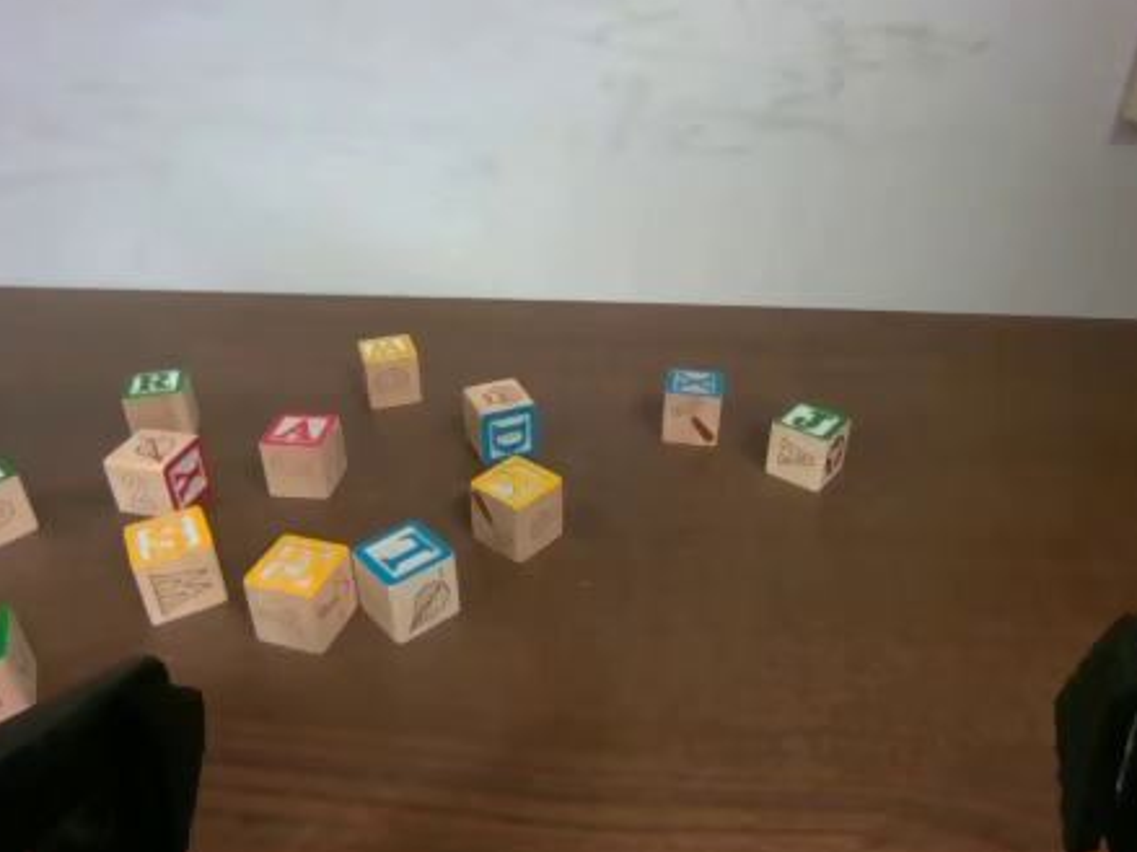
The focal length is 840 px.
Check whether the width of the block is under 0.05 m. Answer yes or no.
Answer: yes
